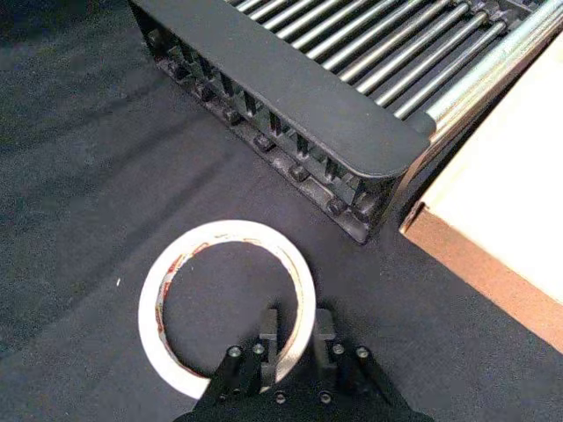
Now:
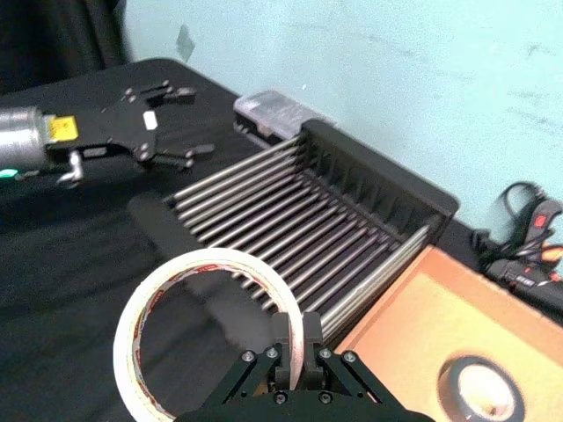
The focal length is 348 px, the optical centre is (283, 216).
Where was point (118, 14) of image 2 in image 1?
out of view
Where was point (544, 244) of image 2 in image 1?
out of view
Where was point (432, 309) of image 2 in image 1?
out of view
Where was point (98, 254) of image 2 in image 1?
[80, 76]
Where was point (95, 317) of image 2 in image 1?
[87, 154]
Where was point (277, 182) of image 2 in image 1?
out of view
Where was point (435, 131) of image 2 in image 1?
out of view
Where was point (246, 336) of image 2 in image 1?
[321, 120]
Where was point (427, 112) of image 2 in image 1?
out of view
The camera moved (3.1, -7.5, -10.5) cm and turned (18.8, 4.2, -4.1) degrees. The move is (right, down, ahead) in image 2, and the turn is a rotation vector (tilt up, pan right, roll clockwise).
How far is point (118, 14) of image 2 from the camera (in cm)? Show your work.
Same point in image 1: out of view, so can't triangulate
Estimated depth ≈ 92.6 cm
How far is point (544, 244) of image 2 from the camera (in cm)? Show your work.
Same point in image 1: out of view, so can't triangulate
Estimated depth ≈ 37.0 cm
